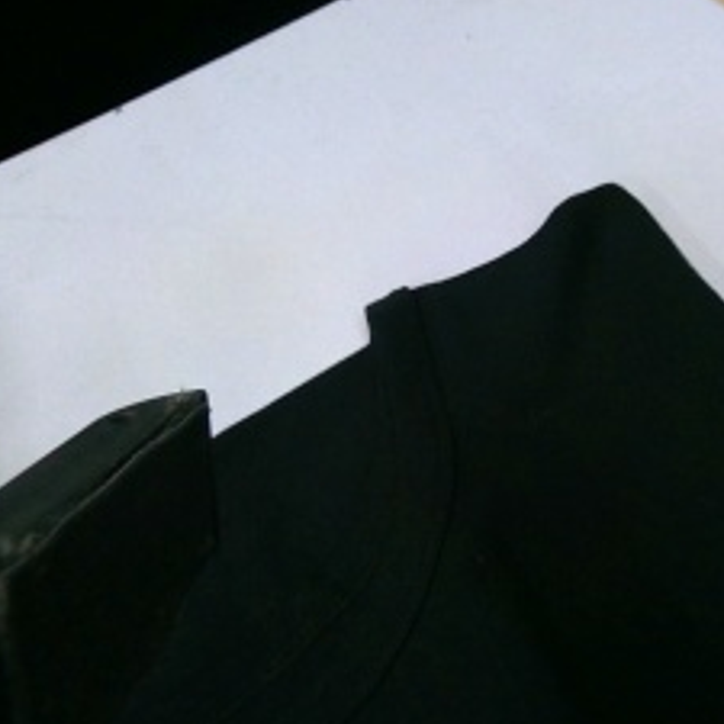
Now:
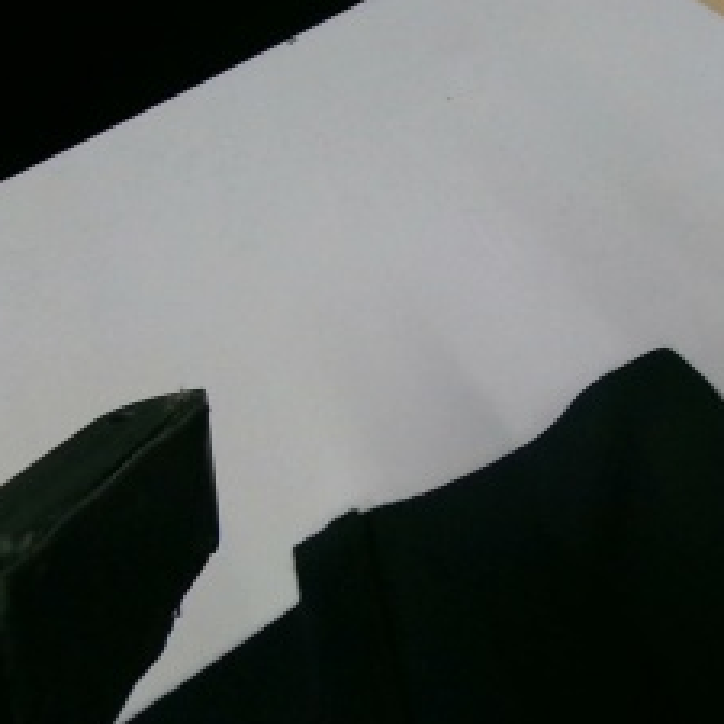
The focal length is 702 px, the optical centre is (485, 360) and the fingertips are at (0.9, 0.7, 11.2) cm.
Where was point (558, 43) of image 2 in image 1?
out of view
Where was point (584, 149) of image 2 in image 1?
[568, 67]
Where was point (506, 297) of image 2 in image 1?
[508, 164]
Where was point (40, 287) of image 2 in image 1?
[170, 169]
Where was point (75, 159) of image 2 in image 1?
[186, 83]
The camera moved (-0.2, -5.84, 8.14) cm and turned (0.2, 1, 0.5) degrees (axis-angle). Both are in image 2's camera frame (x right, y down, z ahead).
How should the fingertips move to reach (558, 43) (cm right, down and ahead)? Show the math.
In image 1: out of view, so can't triangulate
Depth ≈ 24.3 cm
Right of the camera = (x - centre x) · depth / focal length = (558 - 485) · 24.3 / 702 = 2.5 cm
Down from the camera = (y - centre y) · depth / focal length = (43 - 360) · 24.3 / 702 = -11.0 cm
From the fingertips = (right, down, depth) - fingertips = (2.5, -11.0, 24.3) - (0.9, 0.7, 11.2) = (1.6, -11.7, 13.1) cm
Between the fingers? no
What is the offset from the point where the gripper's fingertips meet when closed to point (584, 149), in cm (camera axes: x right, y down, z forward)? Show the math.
In image 1: (568, 67)
Lens distortion: small
Corrected for the turn = (568, 67) rotated by (-0.2, -1, -0.5) degrees = (553, 70)
Disparity in y = 70 - 149 = -79 px
Pixels from centre = 70 - 360 = -290 px
Depth = (focal length · move down - pixels from centre · move ahead) / disparity = (702 · (-5.84) - (-290) · 8.14) / (-79) = (-4099.68 - (-2360.6)) / (-79) = -1739.08 / (-79) = 22.0 cm
Right of the camera = (x - centre x) · depth / focal length = (584 - 485) · 22.0 / 702 = 3.1 cm
Down from the camera = (y - centre y) · depth / focal length = (149 - 360) · 22.0 / 702 = -6.6 cm
From the fingertips = (right, down, depth) - fingertips = (3.1, -6.6, 22.0) - (0.9, 0.7, 11.2) = (2.2, -7.3, 10.8) cm
Between the fingers? no
